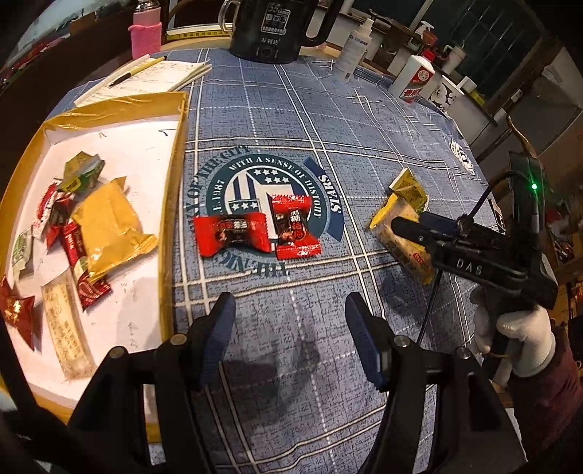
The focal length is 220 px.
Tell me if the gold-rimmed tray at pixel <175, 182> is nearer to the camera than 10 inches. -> Yes
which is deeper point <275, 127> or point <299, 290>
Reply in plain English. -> Of point <275, 127> and point <299, 290>, the one sitting further away is point <275, 127>.
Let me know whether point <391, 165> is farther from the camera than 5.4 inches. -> Yes
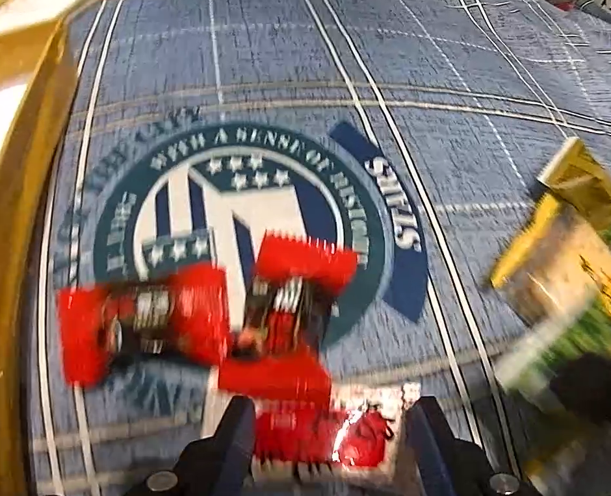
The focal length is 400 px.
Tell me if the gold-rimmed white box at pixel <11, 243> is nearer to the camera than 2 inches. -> No
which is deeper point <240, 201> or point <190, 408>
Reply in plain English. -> Of point <240, 201> and point <190, 408>, the one sitting further away is point <240, 201>.
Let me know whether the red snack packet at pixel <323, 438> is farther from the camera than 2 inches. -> Yes
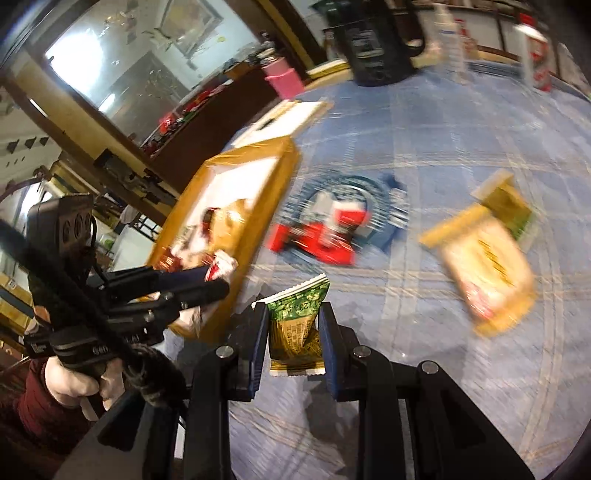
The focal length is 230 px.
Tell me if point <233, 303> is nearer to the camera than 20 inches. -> Yes
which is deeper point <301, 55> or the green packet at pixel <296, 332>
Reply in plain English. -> Of point <301, 55> and the green packet at pixel <296, 332>, the one sitting further away is point <301, 55>.
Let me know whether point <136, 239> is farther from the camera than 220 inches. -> No
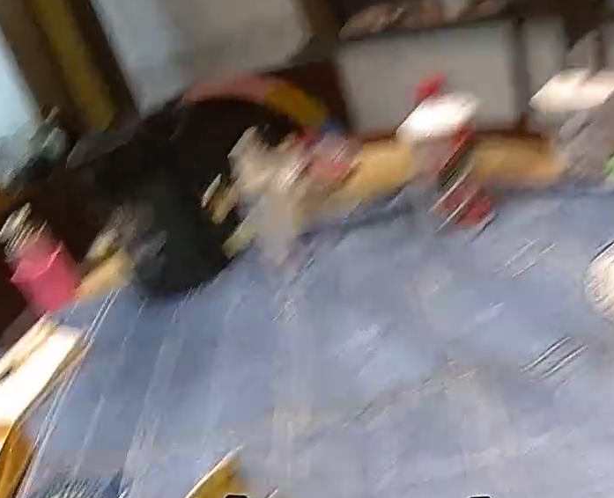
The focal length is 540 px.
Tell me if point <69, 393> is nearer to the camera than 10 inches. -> No
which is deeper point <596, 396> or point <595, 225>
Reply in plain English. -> Of point <596, 396> and point <595, 225>, the one sitting further away is point <595, 225>.
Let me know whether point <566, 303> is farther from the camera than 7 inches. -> Yes
